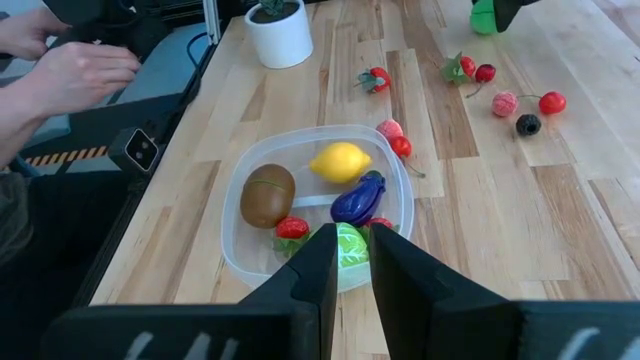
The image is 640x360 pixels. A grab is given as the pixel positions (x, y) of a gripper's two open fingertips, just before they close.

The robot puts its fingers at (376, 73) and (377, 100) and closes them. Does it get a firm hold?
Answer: Yes

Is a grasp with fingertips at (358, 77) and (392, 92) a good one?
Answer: Yes

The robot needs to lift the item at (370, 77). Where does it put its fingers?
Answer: [[346, 92], [404, 80]]

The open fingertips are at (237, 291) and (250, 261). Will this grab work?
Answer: Yes

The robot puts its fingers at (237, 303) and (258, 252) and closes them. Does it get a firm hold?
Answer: Yes

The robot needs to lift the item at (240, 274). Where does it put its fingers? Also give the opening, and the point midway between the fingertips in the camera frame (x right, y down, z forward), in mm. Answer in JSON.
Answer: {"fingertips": [[237, 293], [255, 262]], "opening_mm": 32, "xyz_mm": [-75, 89, 306]}

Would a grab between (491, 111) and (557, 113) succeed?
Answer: No

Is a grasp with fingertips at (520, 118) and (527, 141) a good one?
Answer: Yes

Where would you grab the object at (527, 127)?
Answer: [[504, 124], [550, 135]]

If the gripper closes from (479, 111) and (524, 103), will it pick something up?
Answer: Yes

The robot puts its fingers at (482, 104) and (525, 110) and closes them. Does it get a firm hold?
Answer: Yes

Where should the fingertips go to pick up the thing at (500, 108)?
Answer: [[482, 105], [525, 112]]

